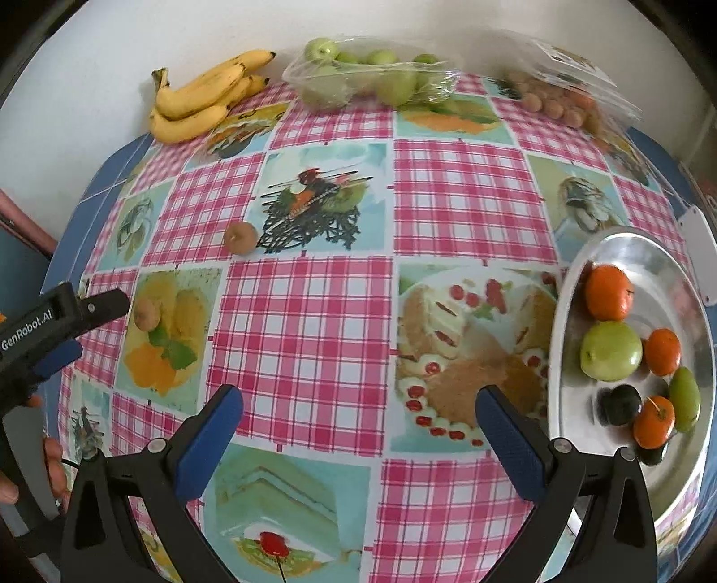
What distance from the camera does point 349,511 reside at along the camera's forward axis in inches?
4.98

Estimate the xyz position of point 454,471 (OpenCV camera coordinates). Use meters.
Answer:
(0.055, 0.091, 0.127)

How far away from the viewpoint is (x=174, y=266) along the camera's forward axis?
203 mm

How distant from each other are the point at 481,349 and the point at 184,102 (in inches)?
17.29

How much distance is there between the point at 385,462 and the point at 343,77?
12.17 inches

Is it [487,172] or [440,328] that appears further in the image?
[487,172]

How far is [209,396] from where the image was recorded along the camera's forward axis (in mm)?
161

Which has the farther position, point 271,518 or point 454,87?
point 454,87

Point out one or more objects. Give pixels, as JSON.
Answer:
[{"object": "steel plate", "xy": [637, 244]}, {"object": "green mango", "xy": [685, 398]}, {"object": "green apple", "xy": [610, 350]}]

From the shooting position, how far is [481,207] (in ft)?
0.586

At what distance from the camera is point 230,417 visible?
91 mm

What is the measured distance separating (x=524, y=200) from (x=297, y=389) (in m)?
0.214

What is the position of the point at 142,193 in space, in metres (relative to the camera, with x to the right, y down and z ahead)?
(-0.285, -0.153, 0.259)

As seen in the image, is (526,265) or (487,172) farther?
(487,172)

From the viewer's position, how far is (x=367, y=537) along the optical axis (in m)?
0.119

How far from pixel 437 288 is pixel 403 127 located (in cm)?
16.5

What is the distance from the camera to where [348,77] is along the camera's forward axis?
7.55 inches

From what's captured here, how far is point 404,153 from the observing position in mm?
205
